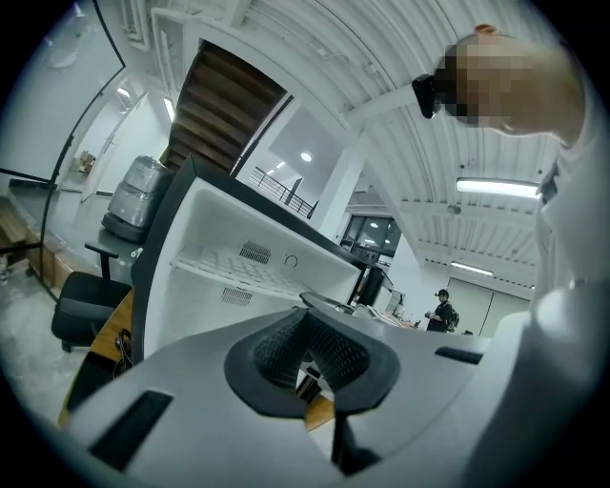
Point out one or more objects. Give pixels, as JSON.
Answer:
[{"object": "shelf", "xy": [237, 271]}]

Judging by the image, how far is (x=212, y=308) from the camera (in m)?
0.343

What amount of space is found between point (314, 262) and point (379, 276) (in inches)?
8.12

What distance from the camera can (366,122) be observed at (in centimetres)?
139.1

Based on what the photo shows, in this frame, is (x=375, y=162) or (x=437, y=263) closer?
(x=375, y=162)

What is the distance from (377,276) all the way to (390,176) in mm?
2456

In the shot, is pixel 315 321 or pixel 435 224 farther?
pixel 435 224

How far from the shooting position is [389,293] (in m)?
0.549

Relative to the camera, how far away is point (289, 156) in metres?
2.487

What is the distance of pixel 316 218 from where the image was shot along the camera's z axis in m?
1.478

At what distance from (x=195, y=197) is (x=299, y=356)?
0.194 m

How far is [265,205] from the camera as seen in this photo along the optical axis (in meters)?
0.184

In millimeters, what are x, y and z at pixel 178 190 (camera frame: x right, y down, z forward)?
(-138, -57, 123)

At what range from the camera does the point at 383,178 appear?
1.977 metres

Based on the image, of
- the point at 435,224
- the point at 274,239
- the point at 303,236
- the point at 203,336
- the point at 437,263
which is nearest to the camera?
the point at 203,336

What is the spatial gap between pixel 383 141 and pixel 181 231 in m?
2.260

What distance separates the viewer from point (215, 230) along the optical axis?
313 mm

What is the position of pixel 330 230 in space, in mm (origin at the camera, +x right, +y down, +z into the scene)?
(256, -125, 1452)
